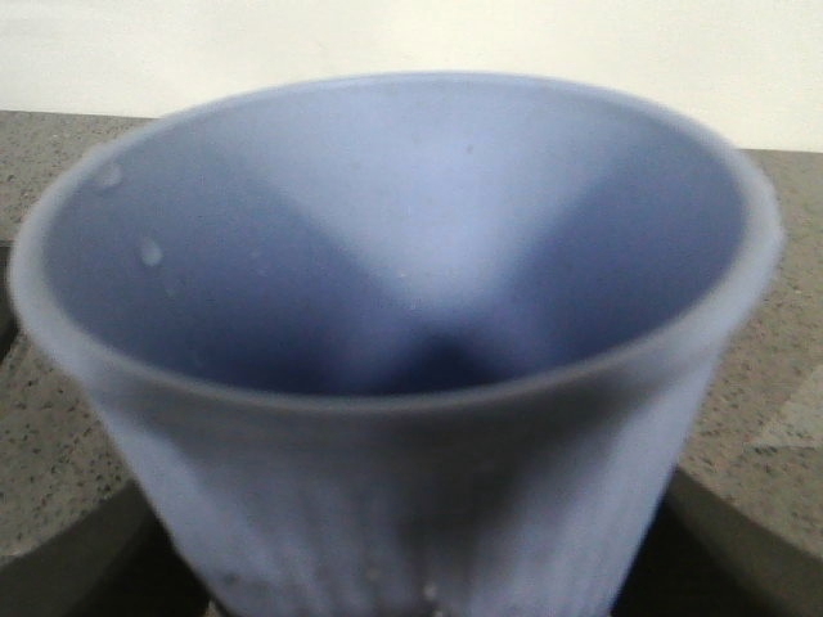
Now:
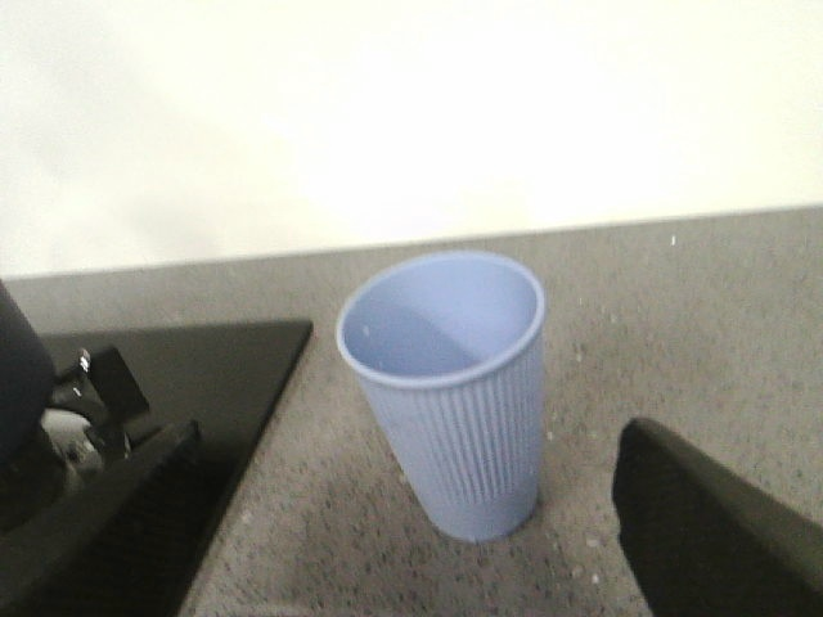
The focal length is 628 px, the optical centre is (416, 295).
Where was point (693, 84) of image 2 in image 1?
out of view
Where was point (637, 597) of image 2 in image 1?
out of view
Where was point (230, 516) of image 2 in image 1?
out of view
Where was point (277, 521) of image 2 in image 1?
out of view
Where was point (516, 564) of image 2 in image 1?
out of view
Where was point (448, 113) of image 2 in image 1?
out of view
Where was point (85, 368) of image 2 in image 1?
out of view
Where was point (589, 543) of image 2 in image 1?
out of view
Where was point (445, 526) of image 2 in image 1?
out of view
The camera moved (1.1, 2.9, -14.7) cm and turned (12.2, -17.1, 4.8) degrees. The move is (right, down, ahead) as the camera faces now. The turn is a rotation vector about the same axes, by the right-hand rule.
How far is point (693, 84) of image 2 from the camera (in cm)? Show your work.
Match in image 1: out of view, so can't triangulate
Depth: about 40.9 cm
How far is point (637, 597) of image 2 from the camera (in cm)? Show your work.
Match in image 1: out of view, so can't triangulate
Depth: about 24.7 cm
